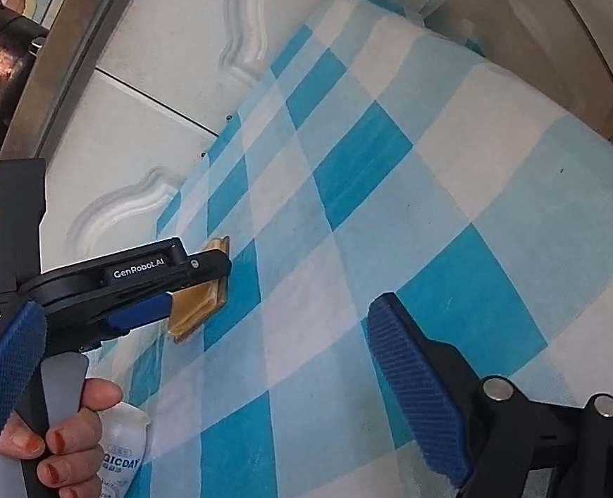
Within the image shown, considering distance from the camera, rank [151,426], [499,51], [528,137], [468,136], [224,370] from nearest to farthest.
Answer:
[528,137], [468,136], [224,370], [151,426], [499,51]

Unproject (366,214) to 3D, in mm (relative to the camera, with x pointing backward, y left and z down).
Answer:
(-196, -28, -15)

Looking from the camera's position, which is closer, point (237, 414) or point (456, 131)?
point (456, 131)

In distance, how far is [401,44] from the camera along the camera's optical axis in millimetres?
227

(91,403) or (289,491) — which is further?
(91,403)

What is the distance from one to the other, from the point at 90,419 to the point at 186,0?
37.5 cm

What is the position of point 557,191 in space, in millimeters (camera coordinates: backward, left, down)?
(-120, -80, -14)

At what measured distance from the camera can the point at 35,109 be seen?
370 millimetres

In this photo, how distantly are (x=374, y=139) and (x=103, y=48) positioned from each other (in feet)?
1.050

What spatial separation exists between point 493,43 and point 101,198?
0.518 m

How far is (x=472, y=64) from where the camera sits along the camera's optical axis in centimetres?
17.2

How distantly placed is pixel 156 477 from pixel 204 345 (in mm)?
92

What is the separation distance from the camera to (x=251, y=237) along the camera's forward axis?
0.919 feet

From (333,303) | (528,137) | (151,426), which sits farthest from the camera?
(151,426)

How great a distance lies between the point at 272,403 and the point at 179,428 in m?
0.087

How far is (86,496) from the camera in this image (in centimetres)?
17.1

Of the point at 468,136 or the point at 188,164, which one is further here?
the point at 188,164

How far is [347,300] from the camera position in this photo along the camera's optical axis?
182 mm

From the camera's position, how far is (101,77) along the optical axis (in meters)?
0.391

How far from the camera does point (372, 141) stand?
21.7cm

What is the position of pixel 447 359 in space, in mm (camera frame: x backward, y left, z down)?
(-96, -34, 26)

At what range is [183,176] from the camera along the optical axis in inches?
19.10

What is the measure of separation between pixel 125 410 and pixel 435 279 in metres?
0.211
